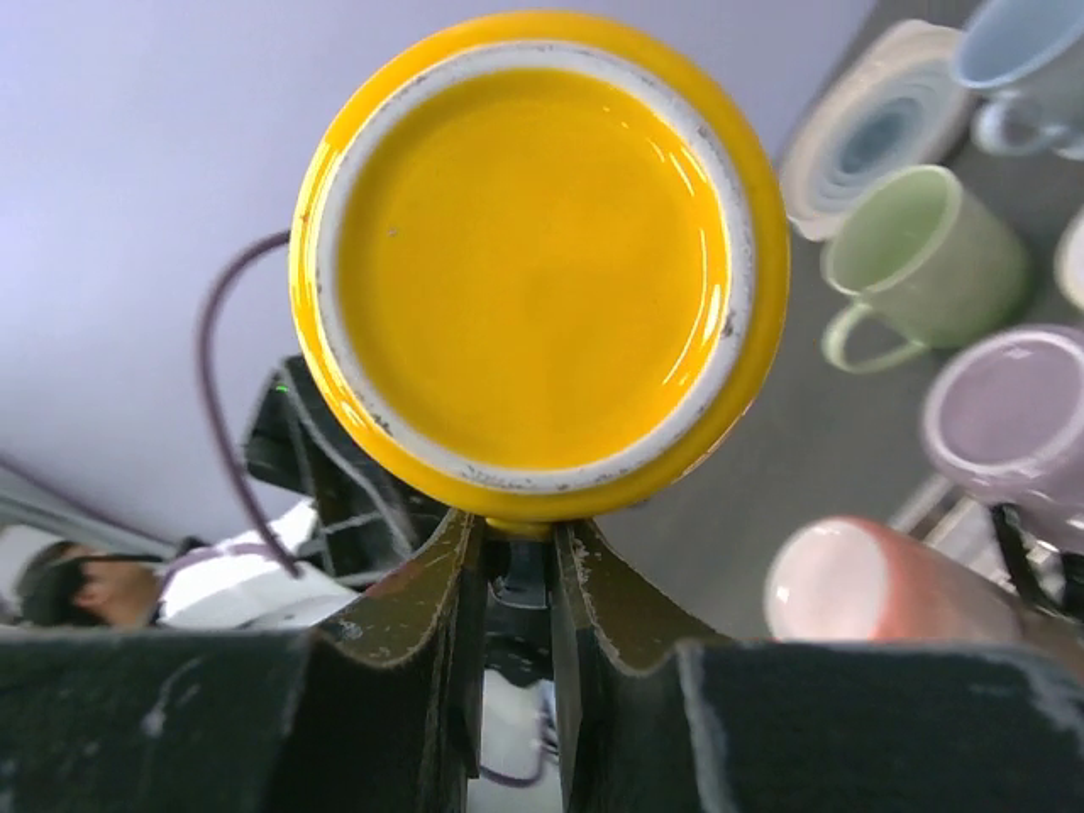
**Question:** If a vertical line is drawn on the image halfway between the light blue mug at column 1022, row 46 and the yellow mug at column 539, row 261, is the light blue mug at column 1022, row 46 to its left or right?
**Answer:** right

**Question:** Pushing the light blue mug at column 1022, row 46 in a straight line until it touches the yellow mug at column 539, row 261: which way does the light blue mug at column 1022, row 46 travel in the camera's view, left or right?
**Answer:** left

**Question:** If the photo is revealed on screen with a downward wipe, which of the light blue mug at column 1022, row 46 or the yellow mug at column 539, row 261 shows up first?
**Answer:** the light blue mug

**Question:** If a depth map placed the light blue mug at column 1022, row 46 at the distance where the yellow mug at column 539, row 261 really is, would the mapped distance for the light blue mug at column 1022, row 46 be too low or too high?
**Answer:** too low

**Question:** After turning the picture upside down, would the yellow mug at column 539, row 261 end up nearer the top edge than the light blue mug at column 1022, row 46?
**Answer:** yes

